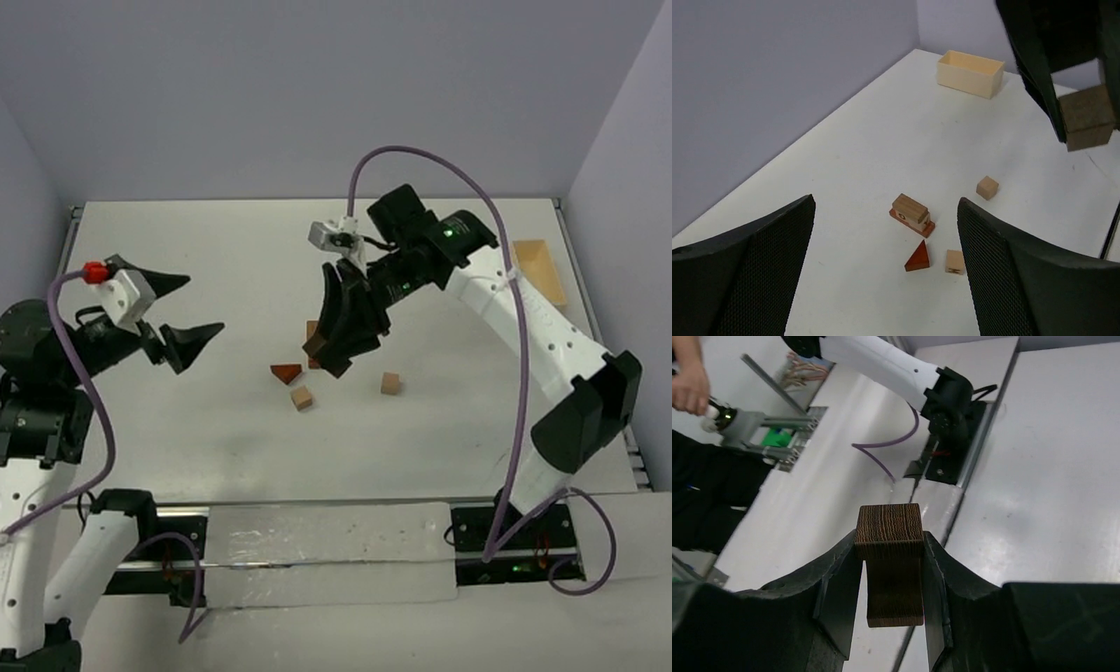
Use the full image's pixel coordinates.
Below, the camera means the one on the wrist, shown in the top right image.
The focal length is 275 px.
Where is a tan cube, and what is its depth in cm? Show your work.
Pixel: (955, 261)
Opposite edges: (955, 250), (955, 273)
Size in pixels = 273 − 250 = 23 px
Actual size ≈ 3.7 cm
Distance from the camera = focal length × actual size / size in pixels = 275 × 3.7 / 23 = 44.2 cm
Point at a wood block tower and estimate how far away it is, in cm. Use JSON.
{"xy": [911, 213], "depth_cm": 48.0}
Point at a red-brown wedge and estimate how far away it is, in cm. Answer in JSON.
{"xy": [918, 257], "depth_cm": 45.9}
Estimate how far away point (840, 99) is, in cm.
80.1
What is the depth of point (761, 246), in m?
0.09
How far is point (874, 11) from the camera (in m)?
0.77
